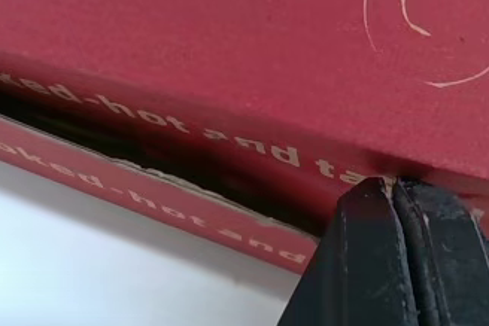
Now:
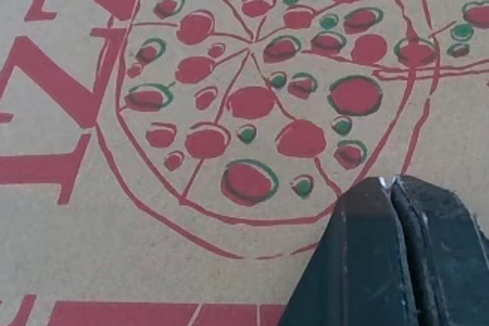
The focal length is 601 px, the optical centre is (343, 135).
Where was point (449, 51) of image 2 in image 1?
out of view
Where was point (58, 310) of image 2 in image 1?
out of view
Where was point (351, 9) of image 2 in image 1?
out of view
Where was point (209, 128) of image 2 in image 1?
out of view
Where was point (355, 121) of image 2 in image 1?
out of view
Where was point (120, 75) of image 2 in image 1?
out of view
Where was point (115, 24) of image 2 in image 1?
out of view
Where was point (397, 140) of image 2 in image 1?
out of view
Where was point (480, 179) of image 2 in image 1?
out of view
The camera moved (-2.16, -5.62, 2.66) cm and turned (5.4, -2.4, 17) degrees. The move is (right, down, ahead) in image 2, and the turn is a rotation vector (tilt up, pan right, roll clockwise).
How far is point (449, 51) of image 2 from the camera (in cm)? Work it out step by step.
In image 1: out of view, so can't triangulate
Estimated depth ≈ 12.3 cm
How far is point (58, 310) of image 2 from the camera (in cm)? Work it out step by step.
In image 1: out of view, so can't triangulate
Estimated depth ≈ 10.8 cm
